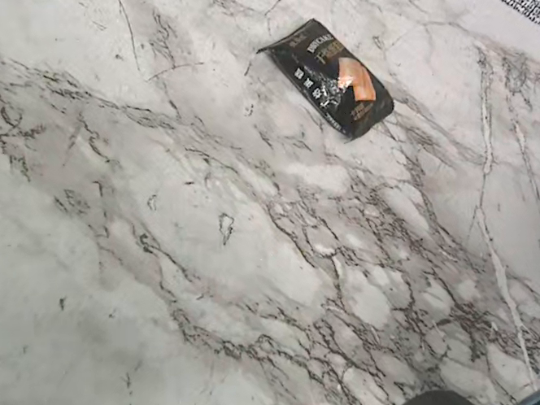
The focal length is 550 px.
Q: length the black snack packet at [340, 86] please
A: Looks like 7.1 cm.
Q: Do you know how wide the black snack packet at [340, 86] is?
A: 3.8 cm wide.
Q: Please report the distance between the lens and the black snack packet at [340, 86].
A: 31.9 cm or so.
